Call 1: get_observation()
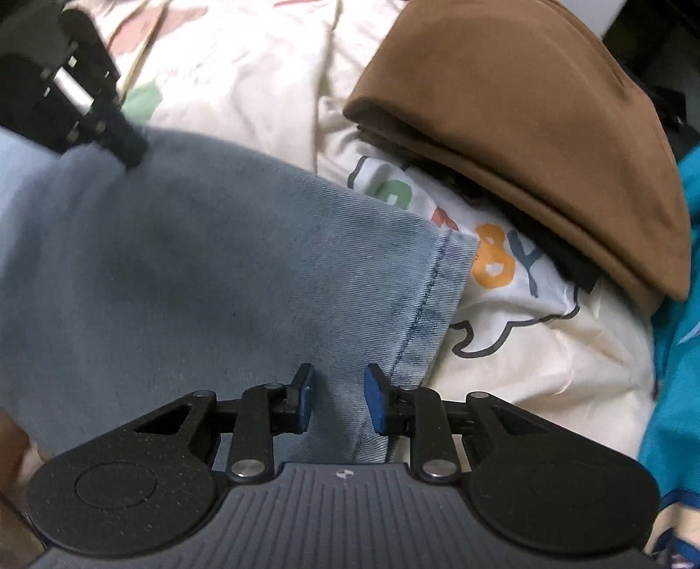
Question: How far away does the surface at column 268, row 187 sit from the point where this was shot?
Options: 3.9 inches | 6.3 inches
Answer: 6.3 inches

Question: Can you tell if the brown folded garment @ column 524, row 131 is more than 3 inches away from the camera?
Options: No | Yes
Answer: Yes

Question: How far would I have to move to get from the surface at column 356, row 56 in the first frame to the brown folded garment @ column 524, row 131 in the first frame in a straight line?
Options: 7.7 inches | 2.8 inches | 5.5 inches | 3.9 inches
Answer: 7.7 inches

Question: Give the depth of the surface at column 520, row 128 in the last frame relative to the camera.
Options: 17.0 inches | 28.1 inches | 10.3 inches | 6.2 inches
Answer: 6.2 inches

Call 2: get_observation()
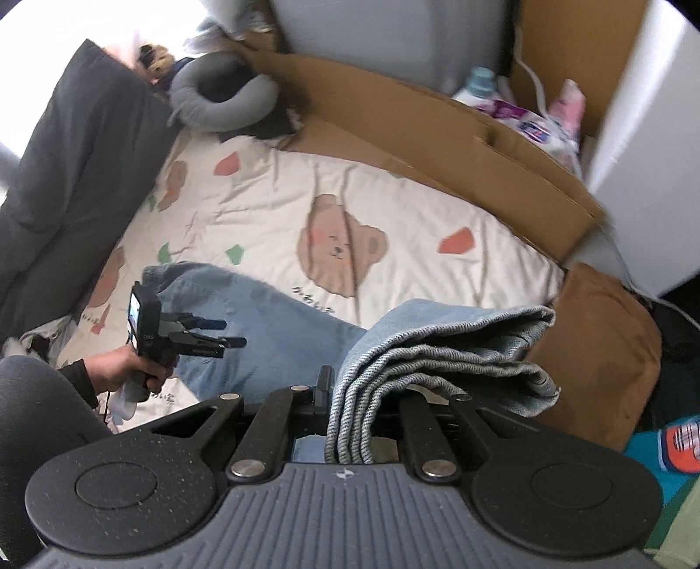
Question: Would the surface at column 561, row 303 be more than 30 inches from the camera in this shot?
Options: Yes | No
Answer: No

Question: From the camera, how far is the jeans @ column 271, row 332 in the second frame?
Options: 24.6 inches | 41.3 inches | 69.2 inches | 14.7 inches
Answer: 24.6 inches

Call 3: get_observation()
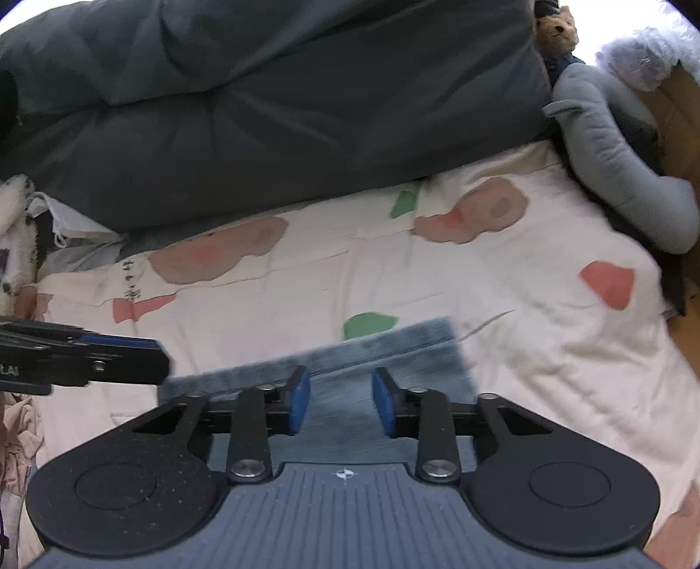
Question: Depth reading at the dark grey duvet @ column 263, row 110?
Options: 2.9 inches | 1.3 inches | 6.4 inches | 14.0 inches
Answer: 14.0 inches

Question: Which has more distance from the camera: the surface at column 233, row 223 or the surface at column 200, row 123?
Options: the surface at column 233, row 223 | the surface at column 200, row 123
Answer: the surface at column 233, row 223

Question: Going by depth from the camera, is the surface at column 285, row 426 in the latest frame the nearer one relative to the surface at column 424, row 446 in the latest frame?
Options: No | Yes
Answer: No

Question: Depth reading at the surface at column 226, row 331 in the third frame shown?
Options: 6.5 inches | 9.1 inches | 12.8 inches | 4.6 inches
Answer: 12.8 inches

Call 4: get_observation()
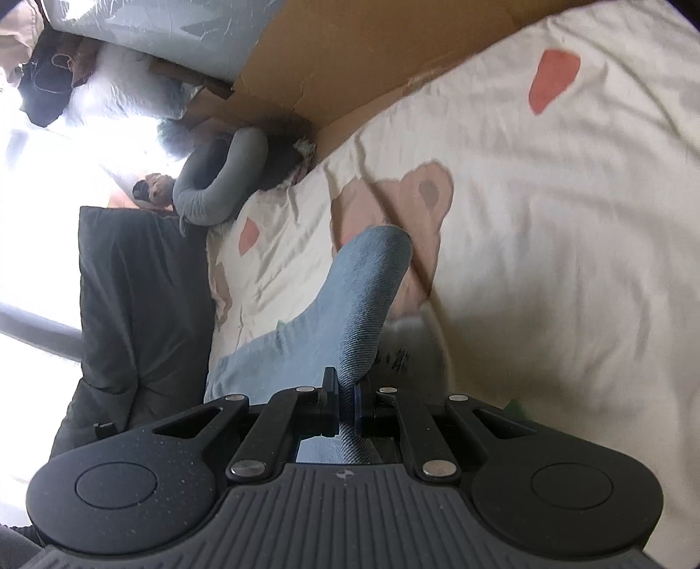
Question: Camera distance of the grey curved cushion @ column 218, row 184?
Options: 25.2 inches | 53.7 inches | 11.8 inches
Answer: 25.2 inches

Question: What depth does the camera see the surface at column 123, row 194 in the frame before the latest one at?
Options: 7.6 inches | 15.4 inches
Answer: 15.4 inches

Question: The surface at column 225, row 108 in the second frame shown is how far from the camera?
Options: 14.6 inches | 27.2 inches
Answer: 27.2 inches

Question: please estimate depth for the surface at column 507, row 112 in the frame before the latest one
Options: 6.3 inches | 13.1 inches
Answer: 13.1 inches

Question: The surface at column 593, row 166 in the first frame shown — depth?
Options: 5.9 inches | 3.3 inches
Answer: 5.9 inches

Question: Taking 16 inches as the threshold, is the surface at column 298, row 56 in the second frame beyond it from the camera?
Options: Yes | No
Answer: Yes

